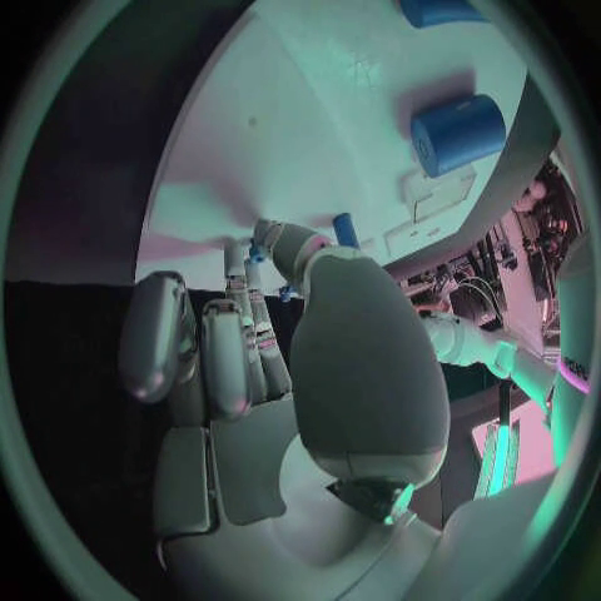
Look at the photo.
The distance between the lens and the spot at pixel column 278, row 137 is 0.067 meters.
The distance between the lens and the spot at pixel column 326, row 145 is 0.079 meters.
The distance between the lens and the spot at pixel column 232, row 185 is 0.085 meters.
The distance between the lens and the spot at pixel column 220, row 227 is 0.113 meters.
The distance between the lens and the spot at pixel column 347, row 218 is 0.128 meters.
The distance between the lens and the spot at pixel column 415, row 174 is 0.108 meters.
